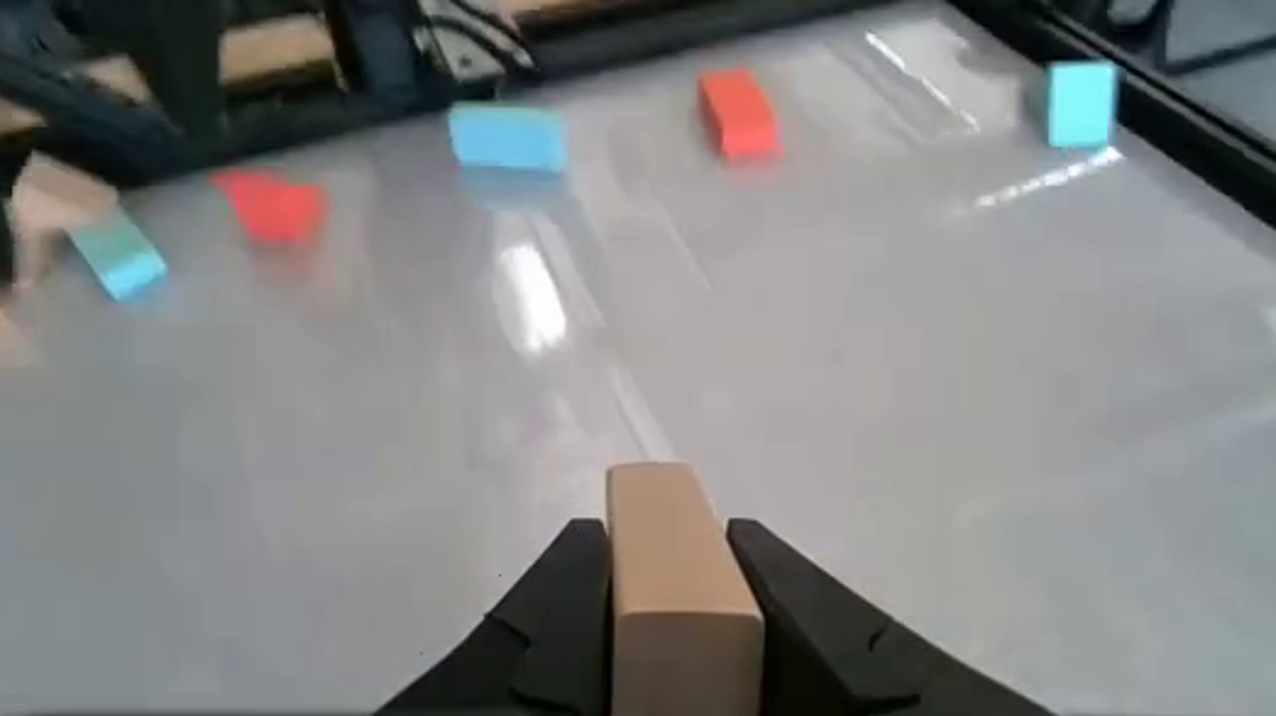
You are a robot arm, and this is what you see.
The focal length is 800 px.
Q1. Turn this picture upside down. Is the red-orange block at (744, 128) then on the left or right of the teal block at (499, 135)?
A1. Left

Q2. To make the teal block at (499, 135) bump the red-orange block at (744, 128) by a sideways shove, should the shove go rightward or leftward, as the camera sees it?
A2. Rightward

